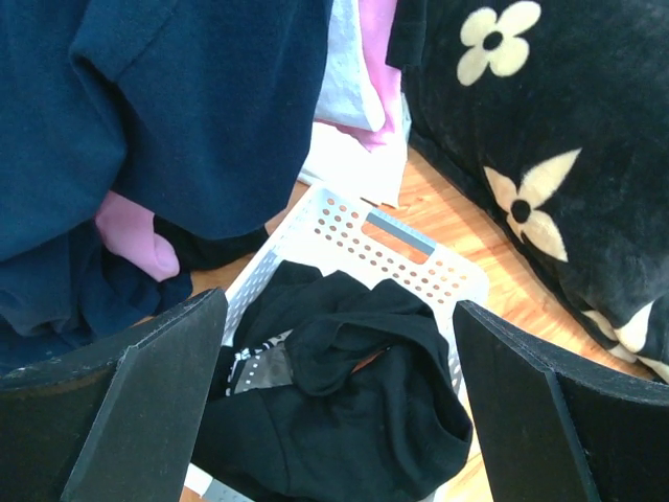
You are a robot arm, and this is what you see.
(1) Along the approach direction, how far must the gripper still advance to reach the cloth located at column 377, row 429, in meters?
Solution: 0.012 meters.
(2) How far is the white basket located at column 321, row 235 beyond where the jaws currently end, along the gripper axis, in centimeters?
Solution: 23.6 centimeters.
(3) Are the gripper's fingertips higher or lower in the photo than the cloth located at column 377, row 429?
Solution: Higher.
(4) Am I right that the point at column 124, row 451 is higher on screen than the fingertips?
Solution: No.
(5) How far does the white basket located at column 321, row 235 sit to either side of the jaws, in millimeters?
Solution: Left 27 millimeters.
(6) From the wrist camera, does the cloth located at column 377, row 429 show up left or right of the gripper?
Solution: Right.
